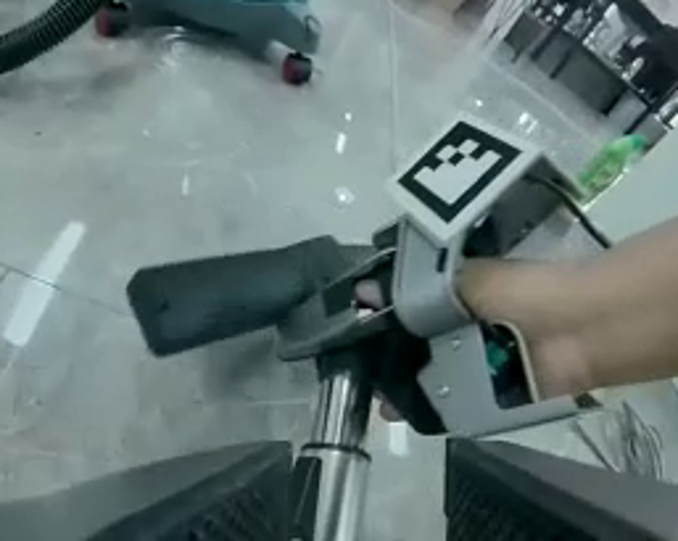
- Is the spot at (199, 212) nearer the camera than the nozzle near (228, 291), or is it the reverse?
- the nozzle near (228, 291)
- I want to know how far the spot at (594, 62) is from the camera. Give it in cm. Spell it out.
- two hundred fifty-two centimetres
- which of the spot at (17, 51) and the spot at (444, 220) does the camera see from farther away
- the spot at (17, 51)
